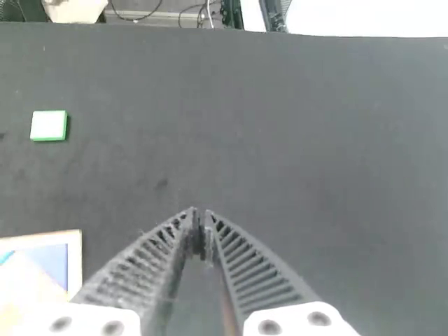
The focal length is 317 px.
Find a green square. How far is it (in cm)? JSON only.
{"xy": [50, 125], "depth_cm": 36.5}
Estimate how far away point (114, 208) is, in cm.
34.5
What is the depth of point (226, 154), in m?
0.38
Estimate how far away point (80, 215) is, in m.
0.34
